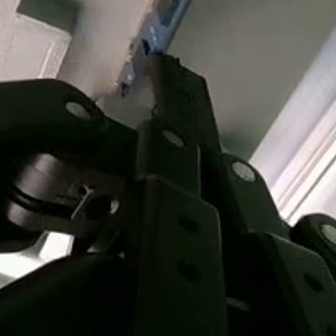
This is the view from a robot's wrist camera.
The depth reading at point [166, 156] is twelve centimetres.
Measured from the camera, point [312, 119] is twenty-two centimetres away.
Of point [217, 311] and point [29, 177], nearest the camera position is point [217, 311].
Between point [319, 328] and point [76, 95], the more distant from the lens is point [76, 95].
